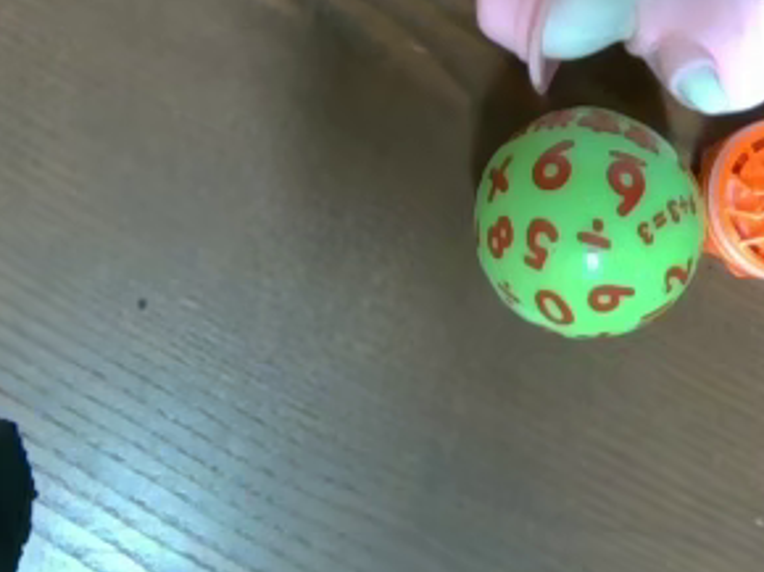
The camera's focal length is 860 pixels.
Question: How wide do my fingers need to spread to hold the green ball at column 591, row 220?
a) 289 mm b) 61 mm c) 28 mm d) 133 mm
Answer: b

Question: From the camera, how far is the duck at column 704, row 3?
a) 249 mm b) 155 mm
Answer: a

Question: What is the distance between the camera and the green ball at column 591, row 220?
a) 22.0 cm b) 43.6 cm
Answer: a

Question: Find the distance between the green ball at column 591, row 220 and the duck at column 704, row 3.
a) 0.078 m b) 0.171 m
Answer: a

